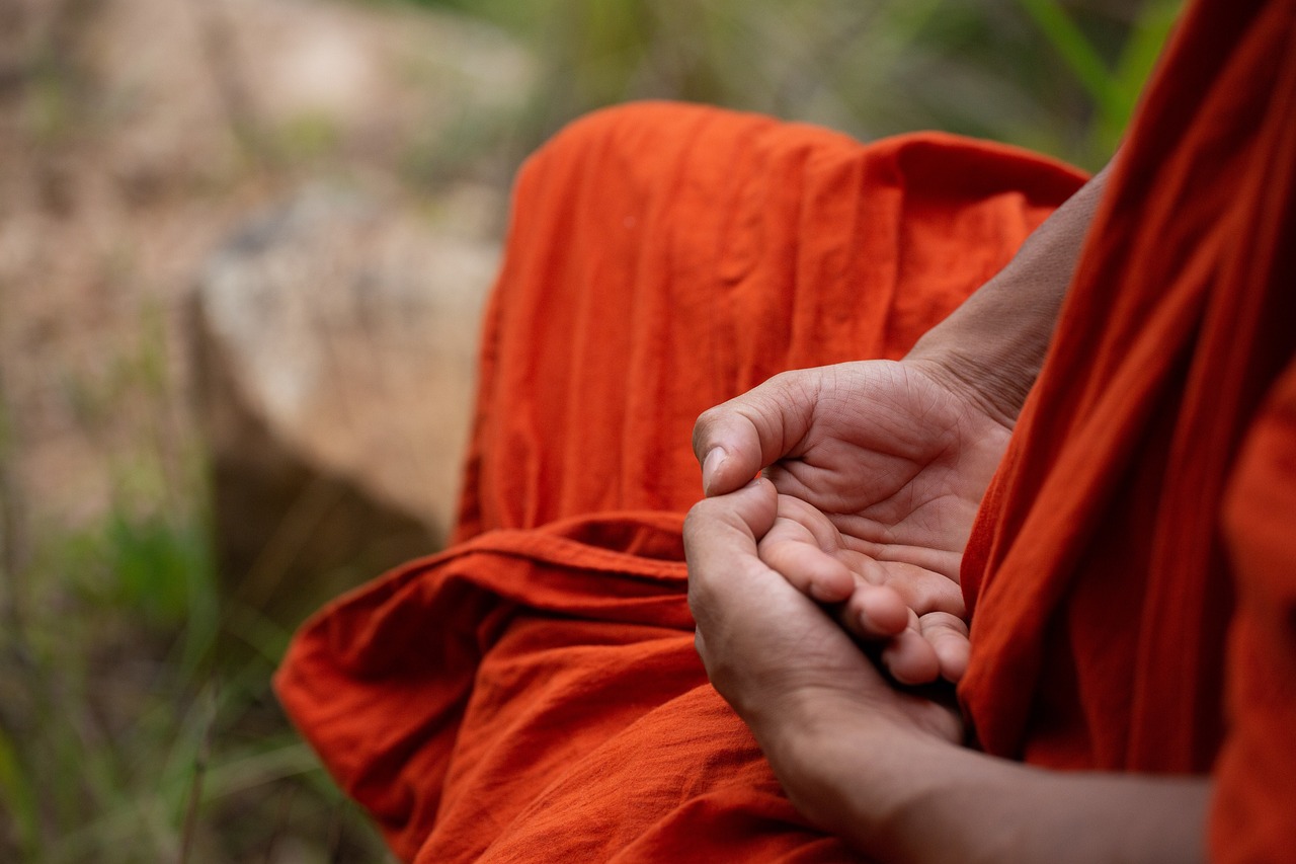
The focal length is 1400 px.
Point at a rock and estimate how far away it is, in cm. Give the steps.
Position in the image: (334, 384)
Endpoints: (308, 575), (366, 198)
Apparent size = sqrt((366 - 308)**2 + (575 - 198)**2) = 381 px
Actual size ~ 30.0 cm
Distance from the camera = focal length * actual size / apparent size = 1400 * 30.0 / 381 = 110.2 cm
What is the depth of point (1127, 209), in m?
0.467
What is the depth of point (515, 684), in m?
0.652
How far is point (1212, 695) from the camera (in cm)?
43.6
